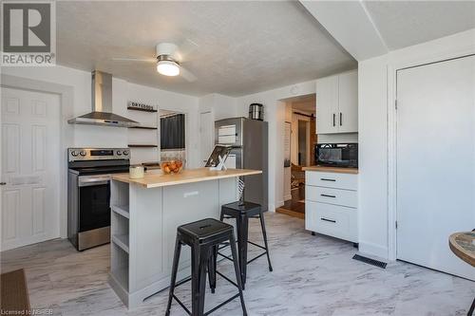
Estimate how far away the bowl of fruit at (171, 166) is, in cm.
204.7
